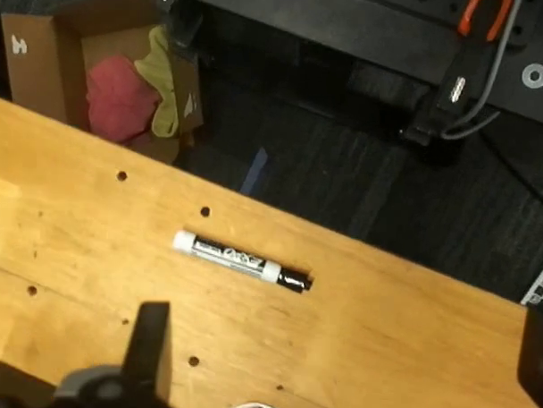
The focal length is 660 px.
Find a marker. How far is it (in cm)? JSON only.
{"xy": [196, 246], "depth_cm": 54.8}
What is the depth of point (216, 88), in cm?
142.2
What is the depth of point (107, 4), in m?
1.303
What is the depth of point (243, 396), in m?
0.567
